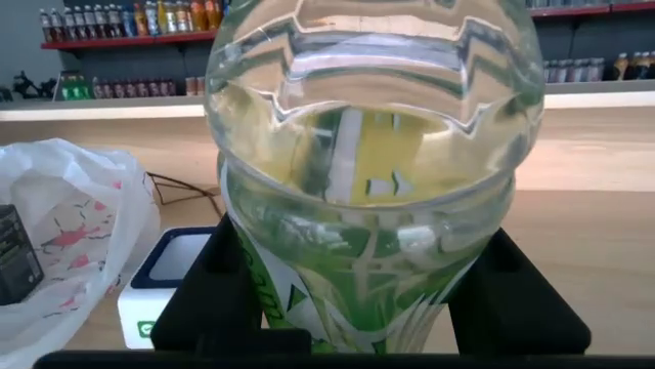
range to the surface at column 30, row 313 (centimeters): 32.7
the surface at column 188, row 34 depth value (centimeters): 183.6
the surface at column 165, row 57-the surface at column 603, row 159 closer to camera: surface at column 603, row 159
spatial distance the surface at column 69, row 194 to the surface at column 188, row 34 (centimeters): 165.9
3D dist the surface at column 562, row 51 to the surface at column 165, row 57 (centimeters): 222.9
